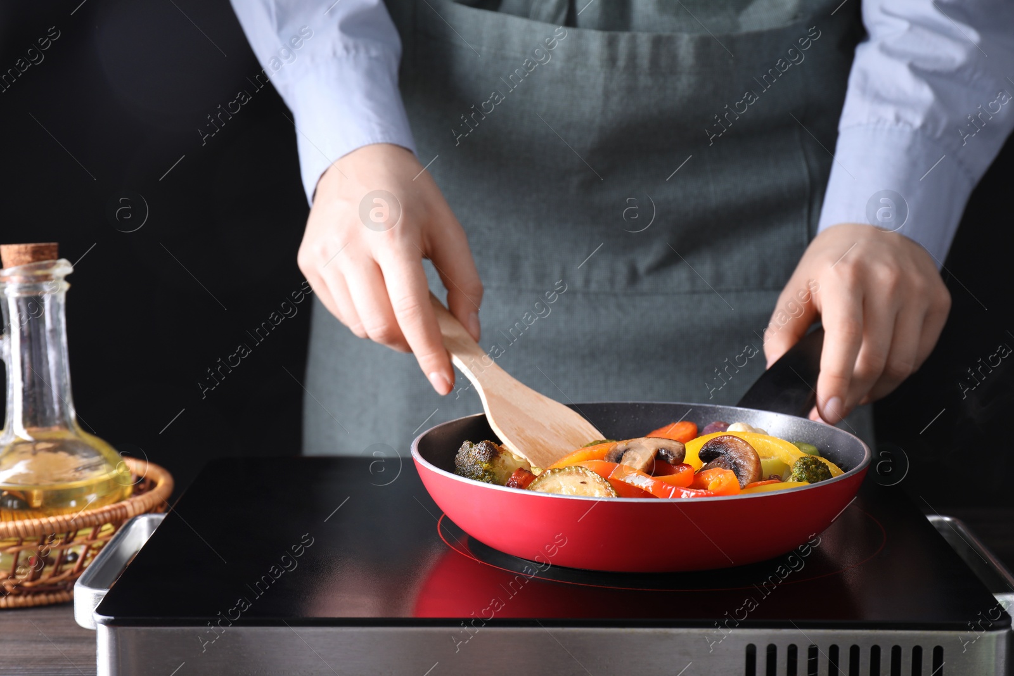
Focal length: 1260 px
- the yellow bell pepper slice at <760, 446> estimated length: 3 inches
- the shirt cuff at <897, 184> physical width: 4 inches
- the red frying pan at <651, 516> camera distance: 22 inches
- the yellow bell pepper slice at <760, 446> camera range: 26 inches
